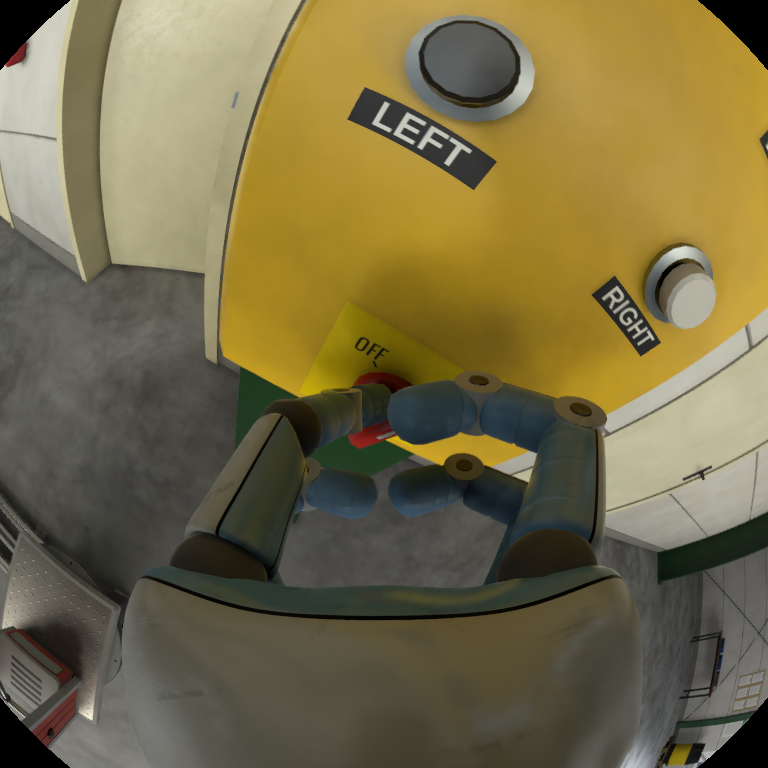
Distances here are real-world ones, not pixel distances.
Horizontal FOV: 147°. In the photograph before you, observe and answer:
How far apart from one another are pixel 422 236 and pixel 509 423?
6.6 cm

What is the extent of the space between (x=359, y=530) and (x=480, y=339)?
1.20 metres

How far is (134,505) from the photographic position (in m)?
0.75

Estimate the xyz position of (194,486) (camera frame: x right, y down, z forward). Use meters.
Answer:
(-0.702, 0.379, 0.908)

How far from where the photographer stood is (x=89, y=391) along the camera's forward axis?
0.81m

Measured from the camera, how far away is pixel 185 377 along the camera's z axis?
1072mm

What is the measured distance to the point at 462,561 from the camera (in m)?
1.26

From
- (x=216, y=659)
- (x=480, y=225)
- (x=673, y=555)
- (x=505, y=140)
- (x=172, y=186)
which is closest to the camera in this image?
(x=216, y=659)

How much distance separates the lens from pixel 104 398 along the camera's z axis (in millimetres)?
840

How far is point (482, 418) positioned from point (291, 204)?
9.8 centimetres

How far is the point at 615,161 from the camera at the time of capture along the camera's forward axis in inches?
1.98

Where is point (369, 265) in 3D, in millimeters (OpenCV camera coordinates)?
(-5, -44, 105)

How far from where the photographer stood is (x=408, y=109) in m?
0.06

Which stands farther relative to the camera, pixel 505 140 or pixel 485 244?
pixel 485 244

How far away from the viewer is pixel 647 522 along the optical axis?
1.55m

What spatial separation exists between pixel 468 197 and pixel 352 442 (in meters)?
0.12

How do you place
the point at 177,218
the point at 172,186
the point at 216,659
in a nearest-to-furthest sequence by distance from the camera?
the point at 216,659 → the point at 172,186 → the point at 177,218

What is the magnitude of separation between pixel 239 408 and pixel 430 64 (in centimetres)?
44.2

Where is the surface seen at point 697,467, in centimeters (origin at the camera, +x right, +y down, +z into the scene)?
(163.8, 43.6, 89.4)

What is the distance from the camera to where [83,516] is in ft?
2.00

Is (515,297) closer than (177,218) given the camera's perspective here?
Yes

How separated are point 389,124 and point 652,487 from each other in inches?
77.30

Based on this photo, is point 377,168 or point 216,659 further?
point 377,168
